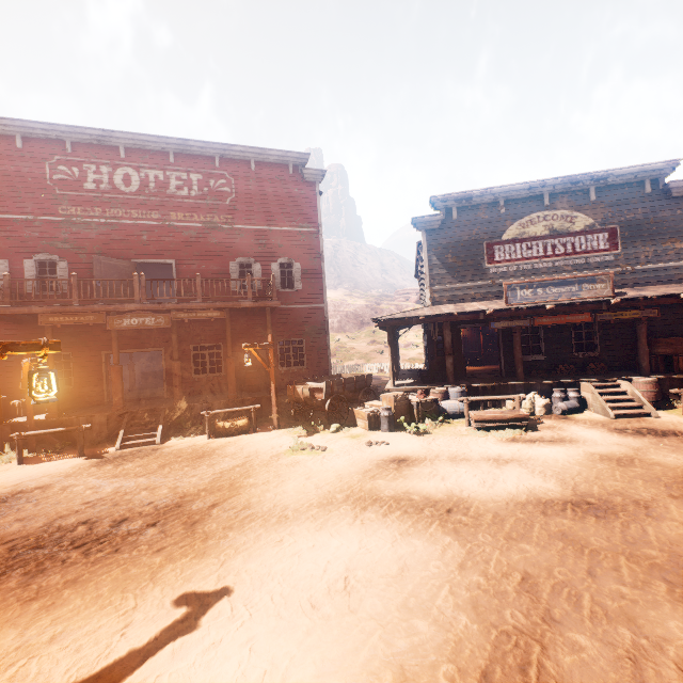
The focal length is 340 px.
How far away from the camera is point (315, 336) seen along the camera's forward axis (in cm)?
1780

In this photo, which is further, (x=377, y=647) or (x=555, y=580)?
(x=555, y=580)

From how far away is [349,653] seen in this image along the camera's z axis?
3072mm

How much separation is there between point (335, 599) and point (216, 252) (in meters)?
15.7

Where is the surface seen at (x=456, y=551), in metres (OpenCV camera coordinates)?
(1.50, 2.75, 4.47)

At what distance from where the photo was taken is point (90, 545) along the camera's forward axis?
17.2 ft

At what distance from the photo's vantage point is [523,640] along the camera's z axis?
121 inches

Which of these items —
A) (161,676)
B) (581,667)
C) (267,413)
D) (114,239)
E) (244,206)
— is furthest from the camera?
(244,206)

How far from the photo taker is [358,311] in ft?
191

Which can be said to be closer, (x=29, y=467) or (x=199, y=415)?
(x=29, y=467)

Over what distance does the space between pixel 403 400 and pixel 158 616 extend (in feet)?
28.5

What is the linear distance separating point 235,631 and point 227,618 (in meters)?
0.22

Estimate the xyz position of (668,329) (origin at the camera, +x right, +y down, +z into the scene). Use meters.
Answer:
(12.63, -0.47, 13.19)

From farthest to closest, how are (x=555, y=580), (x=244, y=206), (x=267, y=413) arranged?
(x=244, y=206) > (x=267, y=413) > (x=555, y=580)

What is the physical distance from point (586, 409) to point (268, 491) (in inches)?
430

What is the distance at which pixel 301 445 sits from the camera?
31.0 feet

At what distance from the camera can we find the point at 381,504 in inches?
233

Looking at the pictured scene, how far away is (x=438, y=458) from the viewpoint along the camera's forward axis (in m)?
8.04

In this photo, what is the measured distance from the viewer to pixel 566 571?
12.9 feet

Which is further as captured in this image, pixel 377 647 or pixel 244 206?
pixel 244 206

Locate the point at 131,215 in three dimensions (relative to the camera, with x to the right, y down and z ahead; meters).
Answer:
(-9.42, -5.68, 15.34)

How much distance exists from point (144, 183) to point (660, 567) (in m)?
19.8

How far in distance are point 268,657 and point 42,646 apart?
235cm
